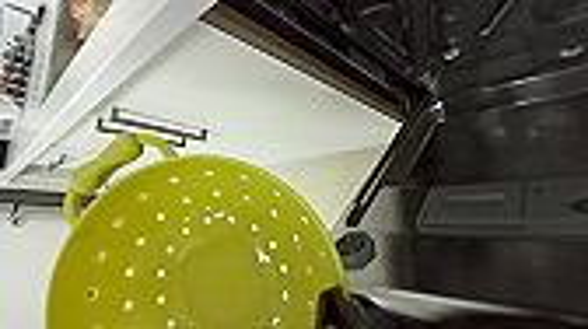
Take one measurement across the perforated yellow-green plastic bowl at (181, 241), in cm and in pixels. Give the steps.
Real span: about 12.7 cm
Opposite edges: (68, 241), (327, 241)
Apparent span = 327 - 68 = 259 px
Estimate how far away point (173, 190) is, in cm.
17.3
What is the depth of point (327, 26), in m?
0.490
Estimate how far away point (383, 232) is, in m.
0.388
